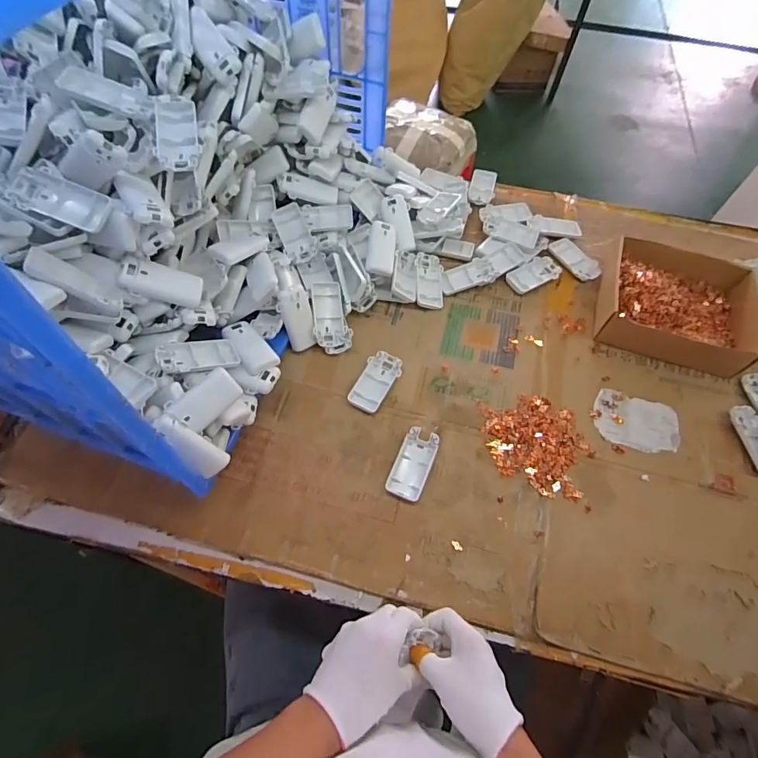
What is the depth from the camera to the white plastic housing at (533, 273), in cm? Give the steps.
Edge pixels: (509, 286), (557, 263)
Actual size parallel to the image plane: about 9.1 cm
Size in pixels = sqrt((557 - 509)^2 + (286 - 263)^2) = 53 px
Focal length: about 440 px
Depth = focal length * actual size / size in pixels = 440 * 9.1 / 53 = 75.5 cm
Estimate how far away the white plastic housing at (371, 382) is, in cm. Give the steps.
Edge pixels: (391, 355), (359, 410)
Actual size parallel to the image plane: about 9.5 cm
Size in pixels = sqrt((391 - 359)^2 + (410 - 355)^2) = 64 px
Depth = focal length * actual size / size in pixels = 440 * 9.5 / 64 = 65.3 cm
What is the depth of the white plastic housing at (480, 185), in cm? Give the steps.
Edge pixels: (485, 170), (479, 206)
Actual size parallel to the image plane: about 7.2 cm
Size in pixels = sqrt((485 - 479)^2 + (206 - 170)^2) = 36 px
Depth = focal length * actual size / size in pixels = 440 * 7.2 / 36 = 88.0 cm
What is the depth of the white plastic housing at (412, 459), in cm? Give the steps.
Edge pixels: (432, 432), (403, 500)
Actual size parallel to the image plane: about 9.9 cm
Size in pixels = sqrt((432 - 403)^2 + (500 - 432)^2) = 74 px
Depth = focal length * actual size / size in pixels = 440 * 9.9 / 74 = 58.9 cm
